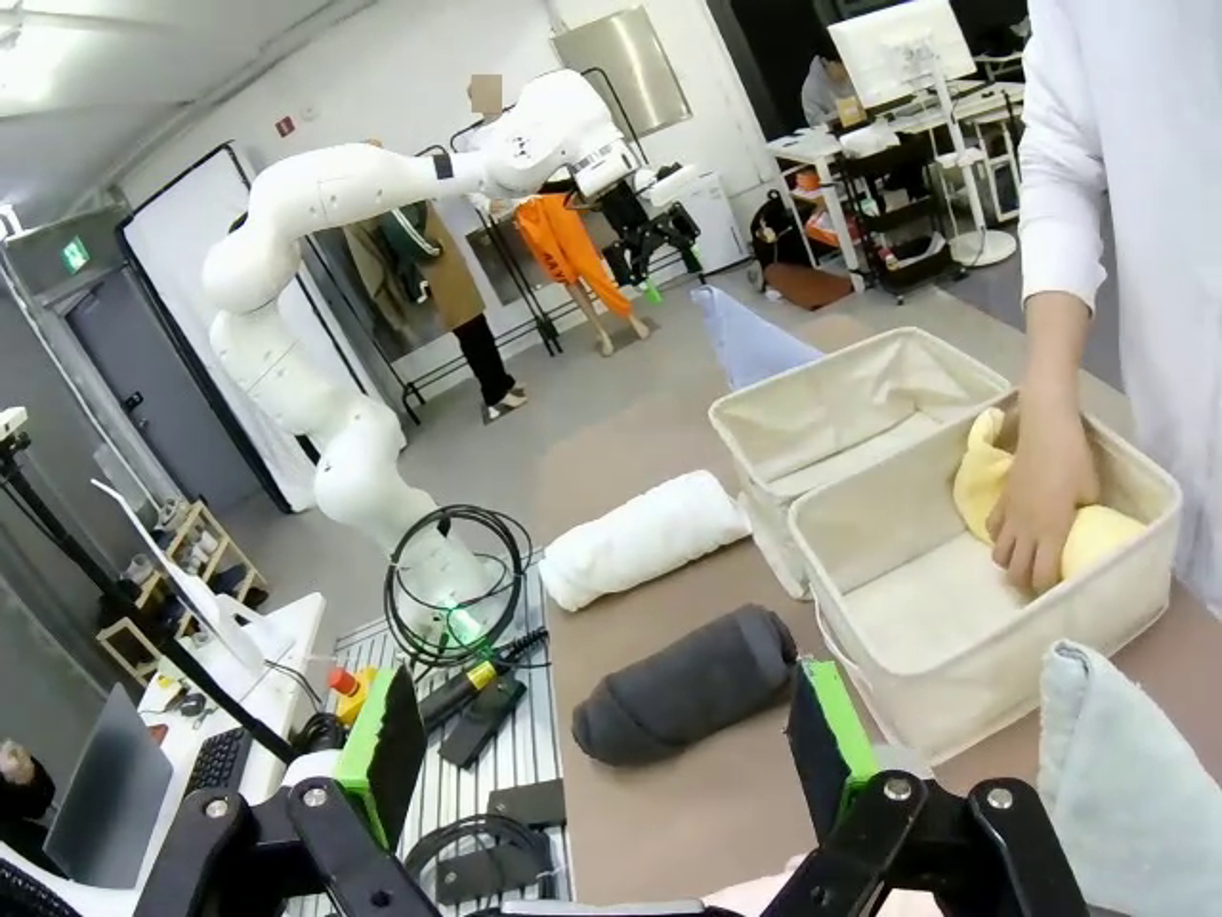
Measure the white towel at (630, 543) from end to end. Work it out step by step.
Actual size ~ 23.2 cm
Opposite edges: (544, 584), (729, 498)
Size in the image = sqrt((729 - 544)**2 + (584 - 498)**2) = 204 px
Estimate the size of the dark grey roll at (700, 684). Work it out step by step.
Actual size ~ 21.2 cm
Opposite edges: (579, 745), (792, 638)
Size in the image = sqrt((792 - 579)**2 + (745 - 638)**2) = 238 px
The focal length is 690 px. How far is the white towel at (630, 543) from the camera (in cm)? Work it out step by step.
Distance from the camera = focal length * actual size / size in the image = 690 * 23.2 / 204 = 78.5 cm
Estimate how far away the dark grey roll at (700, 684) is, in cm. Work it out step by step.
Distance from the camera = focal length * actual size / size in the image = 690 * 21.2 / 238 = 61.5 cm
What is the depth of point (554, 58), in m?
3.76
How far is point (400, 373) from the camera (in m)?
4.47
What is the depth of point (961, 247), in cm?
292.9
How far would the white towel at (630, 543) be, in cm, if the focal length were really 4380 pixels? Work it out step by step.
Distance from the camera = focal length * actual size / size in the image = 4380 * 23.2 / 204 = 498.1 cm
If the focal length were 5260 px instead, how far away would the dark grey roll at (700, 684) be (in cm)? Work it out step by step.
Distance from the camera = focal length * actual size / size in the image = 5260 * 21.2 / 238 = 468.5 cm
